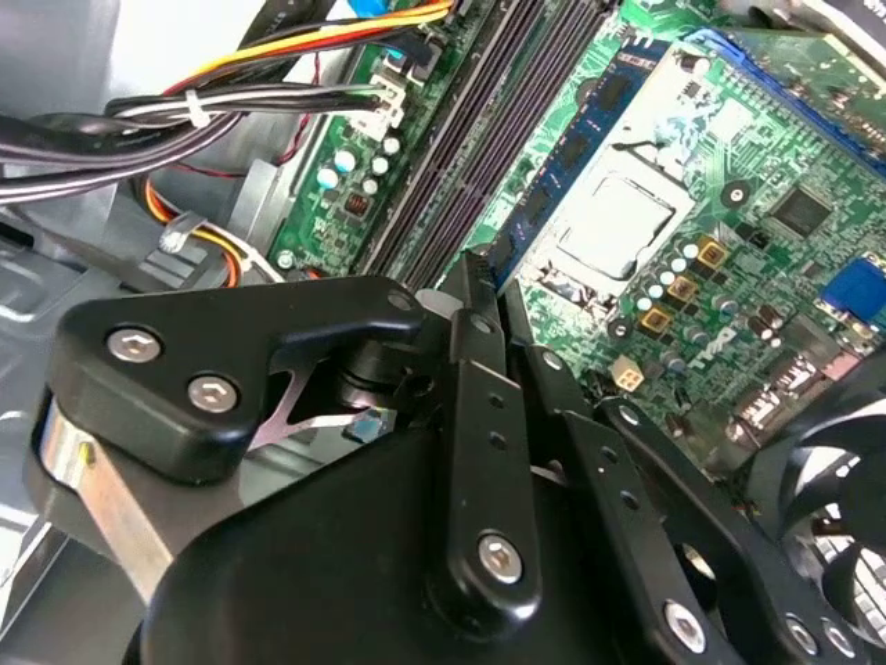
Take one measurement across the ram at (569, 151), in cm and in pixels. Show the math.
Physical span ≈ 7.3 cm
Opposite edges: (491, 265), (645, 44)
Span in pixels = √((645 − 491)² + (265 − 44)²) = 269 px
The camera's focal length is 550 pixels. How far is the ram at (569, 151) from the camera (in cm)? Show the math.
Distance = focal length × physical span / span in pixels = 550 × 7.3 / 269 = 14.9 cm
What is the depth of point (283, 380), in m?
0.098
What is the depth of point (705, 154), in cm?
21.4
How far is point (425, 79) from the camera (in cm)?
18.8
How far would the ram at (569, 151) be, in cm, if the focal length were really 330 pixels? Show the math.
Distance = focal length × physical span / span in pixels = 330 × 7.3 / 269 = 9.0 cm
